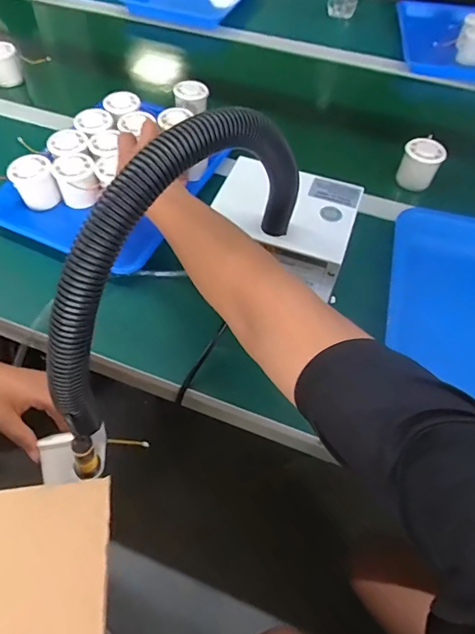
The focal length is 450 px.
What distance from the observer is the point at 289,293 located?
1.151 feet

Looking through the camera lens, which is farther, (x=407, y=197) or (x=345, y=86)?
(x=345, y=86)

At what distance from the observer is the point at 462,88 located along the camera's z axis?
3.030 feet

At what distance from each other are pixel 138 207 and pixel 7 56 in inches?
28.37

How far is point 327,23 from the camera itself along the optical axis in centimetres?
110.6

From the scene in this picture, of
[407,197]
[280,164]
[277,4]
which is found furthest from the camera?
[277,4]

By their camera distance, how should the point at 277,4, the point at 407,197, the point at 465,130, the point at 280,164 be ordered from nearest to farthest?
the point at 280,164 < the point at 407,197 < the point at 465,130 < the point at 277,4

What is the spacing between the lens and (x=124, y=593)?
3.160 feet

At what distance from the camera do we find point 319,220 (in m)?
0.49

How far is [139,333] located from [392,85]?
0.83 metres

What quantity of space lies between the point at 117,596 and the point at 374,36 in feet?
4.56

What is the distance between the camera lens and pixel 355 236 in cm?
58.0

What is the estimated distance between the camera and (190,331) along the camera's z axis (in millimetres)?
551

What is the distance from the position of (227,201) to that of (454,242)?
340 mm

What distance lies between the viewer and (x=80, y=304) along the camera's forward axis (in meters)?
0.28

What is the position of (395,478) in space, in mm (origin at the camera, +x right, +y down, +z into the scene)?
(87, 89, 254)

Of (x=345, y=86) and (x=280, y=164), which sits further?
(x=345, y=86)

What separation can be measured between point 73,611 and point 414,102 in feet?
3.33

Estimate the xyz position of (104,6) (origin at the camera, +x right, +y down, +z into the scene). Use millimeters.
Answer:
(-317, -739, 1018)

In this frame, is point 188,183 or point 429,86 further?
point 429,86

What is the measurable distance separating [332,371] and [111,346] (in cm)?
32.9

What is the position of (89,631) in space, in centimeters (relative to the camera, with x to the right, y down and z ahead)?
(-8.9, 18.8, 27.2)

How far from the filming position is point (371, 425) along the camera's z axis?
0.884 ft
